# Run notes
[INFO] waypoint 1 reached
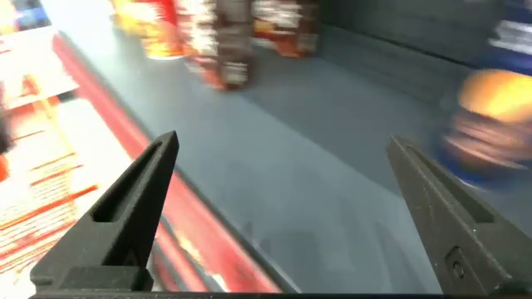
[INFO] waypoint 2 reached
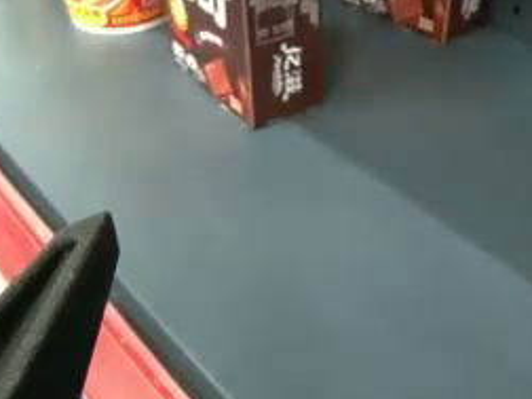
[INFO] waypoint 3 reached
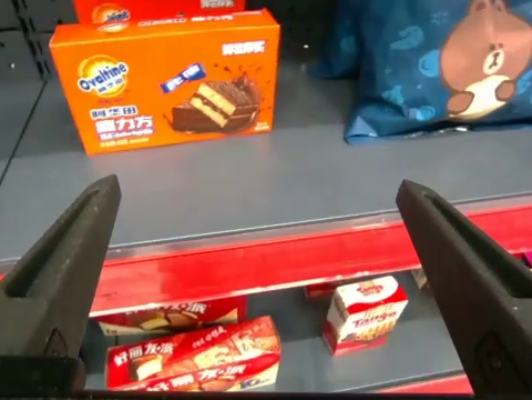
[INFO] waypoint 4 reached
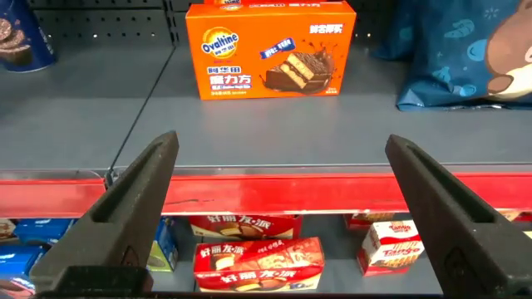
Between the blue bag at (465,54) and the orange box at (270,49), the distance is 8.0 inches.
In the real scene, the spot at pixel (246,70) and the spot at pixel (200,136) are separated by 3.7 inches, point to point.
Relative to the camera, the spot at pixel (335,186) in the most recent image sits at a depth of 10.1 inches.
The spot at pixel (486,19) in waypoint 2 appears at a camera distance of 17.2 inches.
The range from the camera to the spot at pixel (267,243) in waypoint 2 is 11.9 inches.
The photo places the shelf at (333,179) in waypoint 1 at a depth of 10.5 inches.
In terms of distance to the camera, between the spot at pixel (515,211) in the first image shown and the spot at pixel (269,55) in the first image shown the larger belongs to the spot at pixel (269,55) in the first image shown.
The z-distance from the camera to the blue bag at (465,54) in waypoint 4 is 11.2 inches.
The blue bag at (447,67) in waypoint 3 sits 12.2 inches from the camera.
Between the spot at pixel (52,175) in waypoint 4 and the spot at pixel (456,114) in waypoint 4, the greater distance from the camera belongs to the spot at pixel (456,114) in waypoint 4.
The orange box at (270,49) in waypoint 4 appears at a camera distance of 11.9 inches.
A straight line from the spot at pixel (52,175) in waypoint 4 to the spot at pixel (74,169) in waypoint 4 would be 0.8 inches long.
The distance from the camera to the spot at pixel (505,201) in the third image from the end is 12.2 inches.
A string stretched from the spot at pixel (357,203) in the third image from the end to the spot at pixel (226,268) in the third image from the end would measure 2.7 inches.
